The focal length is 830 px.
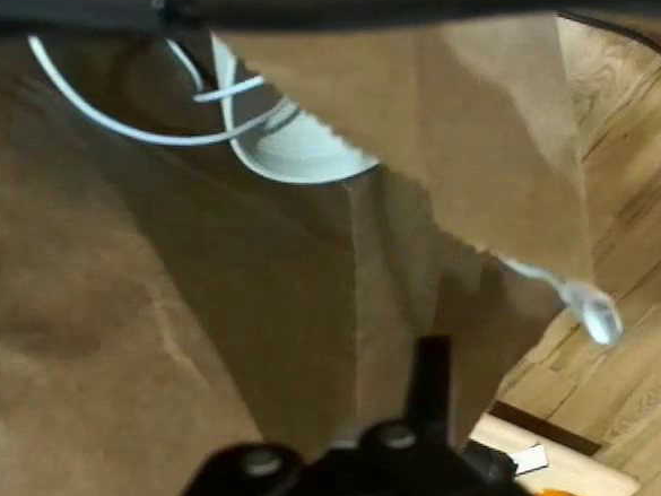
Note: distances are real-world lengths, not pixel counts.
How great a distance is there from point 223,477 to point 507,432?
4.145ft

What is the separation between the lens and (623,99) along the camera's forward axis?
1106 mm

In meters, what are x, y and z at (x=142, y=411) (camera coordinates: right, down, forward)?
(-0.043, 0.039, 0.203)

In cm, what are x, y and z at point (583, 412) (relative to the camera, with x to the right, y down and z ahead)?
(46.4, 30.5, 146.6)

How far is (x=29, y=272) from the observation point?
212 mm

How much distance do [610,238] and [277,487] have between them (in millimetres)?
1212

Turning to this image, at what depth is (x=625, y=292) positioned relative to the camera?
1.306 metres

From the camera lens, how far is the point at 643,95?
1.102 metres

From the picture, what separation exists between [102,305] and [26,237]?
2.4 centimetres

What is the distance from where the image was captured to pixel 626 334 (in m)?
1.360

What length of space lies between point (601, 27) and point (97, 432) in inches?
39.06

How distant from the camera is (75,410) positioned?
0.197m

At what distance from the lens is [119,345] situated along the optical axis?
0.212 metres

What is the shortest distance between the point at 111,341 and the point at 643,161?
1.087 m

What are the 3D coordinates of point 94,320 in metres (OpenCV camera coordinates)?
(-0.056, 0.018, 0.213)

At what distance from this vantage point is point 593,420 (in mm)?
1482

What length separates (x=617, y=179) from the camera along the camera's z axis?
1177 mm

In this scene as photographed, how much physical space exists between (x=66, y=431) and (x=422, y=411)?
0.311 feet
